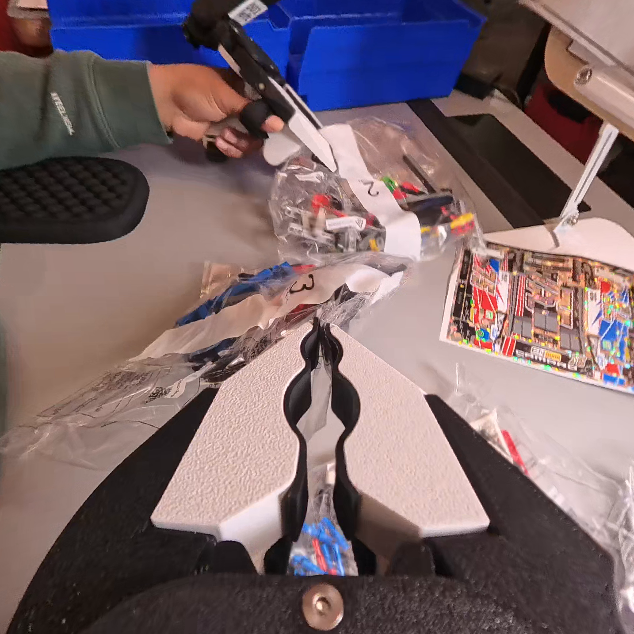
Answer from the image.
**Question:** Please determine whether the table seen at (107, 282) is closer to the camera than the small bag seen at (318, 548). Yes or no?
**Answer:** no

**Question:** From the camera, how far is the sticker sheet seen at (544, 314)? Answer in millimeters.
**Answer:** 365 mm

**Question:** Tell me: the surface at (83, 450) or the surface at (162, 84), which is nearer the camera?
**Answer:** the surface at (83, 450)

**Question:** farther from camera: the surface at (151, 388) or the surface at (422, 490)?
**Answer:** the surface at (151, 388)

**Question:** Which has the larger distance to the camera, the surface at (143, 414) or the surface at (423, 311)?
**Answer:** the surface at (423, 311)

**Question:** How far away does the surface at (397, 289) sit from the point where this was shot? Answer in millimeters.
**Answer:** 376 mm

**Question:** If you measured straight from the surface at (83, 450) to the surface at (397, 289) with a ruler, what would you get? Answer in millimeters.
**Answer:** 309 mm

